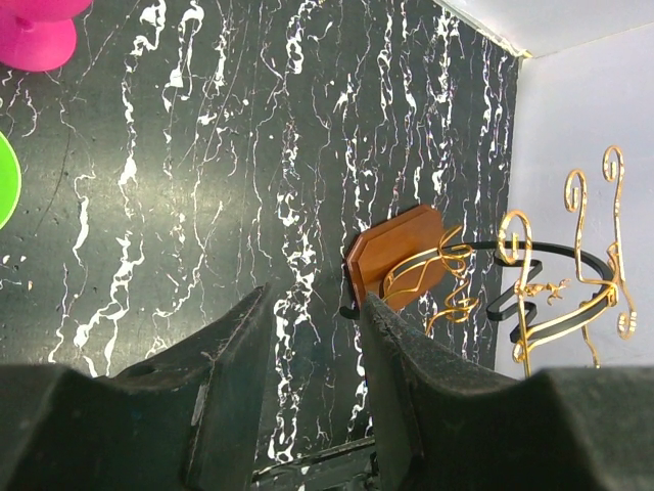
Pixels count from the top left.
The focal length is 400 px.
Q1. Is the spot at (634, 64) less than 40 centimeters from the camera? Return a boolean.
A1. false

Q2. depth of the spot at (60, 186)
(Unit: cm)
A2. 35.6

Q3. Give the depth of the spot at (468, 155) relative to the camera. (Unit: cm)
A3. 72.7

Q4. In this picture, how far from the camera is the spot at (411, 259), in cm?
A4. 60.4

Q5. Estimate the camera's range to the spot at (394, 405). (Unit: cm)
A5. 8.1

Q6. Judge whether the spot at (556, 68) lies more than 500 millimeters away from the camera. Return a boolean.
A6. true

